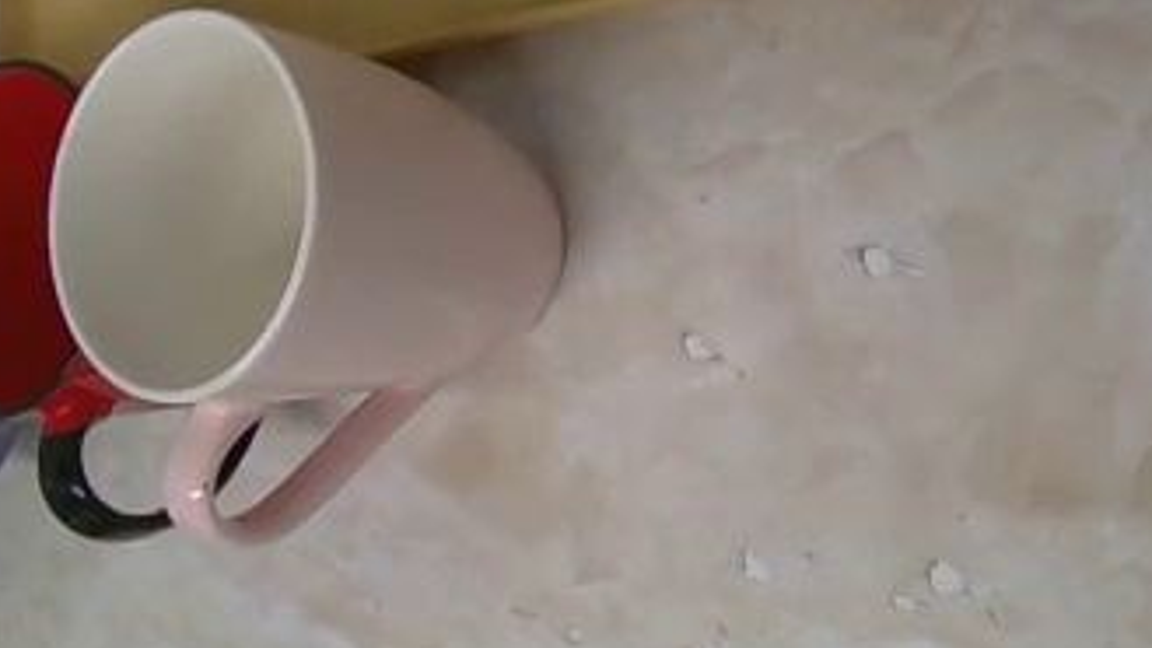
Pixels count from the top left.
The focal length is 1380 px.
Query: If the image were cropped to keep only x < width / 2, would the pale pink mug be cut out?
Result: no
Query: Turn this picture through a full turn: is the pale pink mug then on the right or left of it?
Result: left
